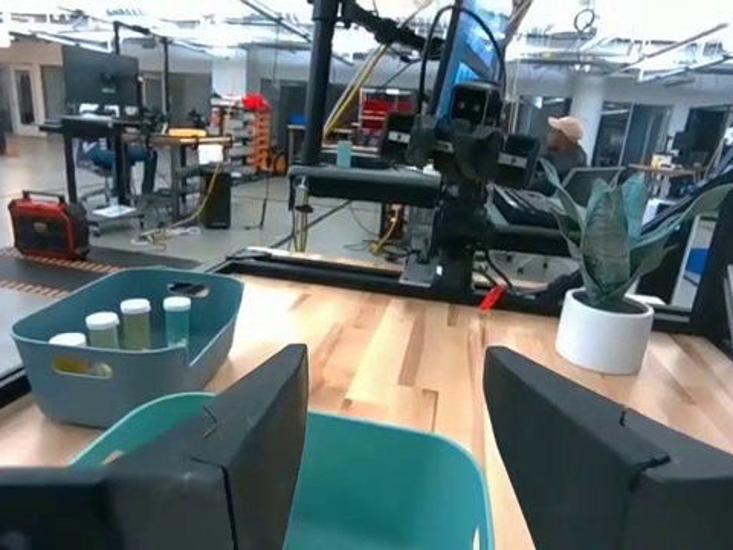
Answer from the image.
Which has the larger depth value, the red case at pixel [49, 226] or the surface at [361, 498]?
[A] the surface at [361, 498]
[B] the red case at pixel [49, 226]

B

How far is the surface at [645, 87] from me, looking through this camera?
[A] 6 feet
[B] 12 feet

B

Could you estimate how far the surface at [119, 153] is from the camera?
[A] 11 feet
[B] 23 feet

A

Depth-wise, the surface at [225, 87] or the surface at [588, 320]: which comes first?
[A] the surface at [588, 320]
[B] the surface at [225, 87]

A

Please report the distance between the lens and the surface at [660, 138].
[A] 12 feet
[B] 20 feet
[C] 8 feet

A

